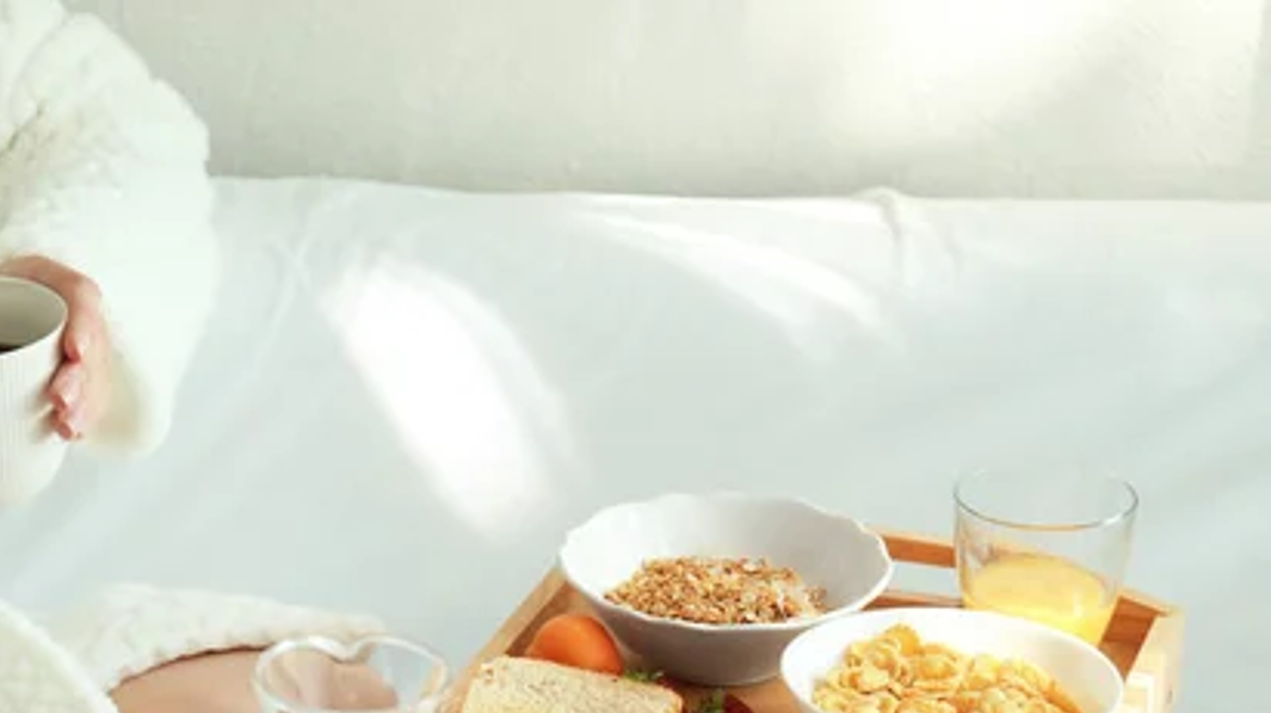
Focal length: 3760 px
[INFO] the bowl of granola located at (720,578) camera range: 187.8cm
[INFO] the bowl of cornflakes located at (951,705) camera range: 175.8cm
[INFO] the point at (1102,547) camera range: 185.5cm
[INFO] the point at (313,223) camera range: 237.8cm
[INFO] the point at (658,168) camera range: 243.1cm
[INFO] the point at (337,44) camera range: 243.5cm
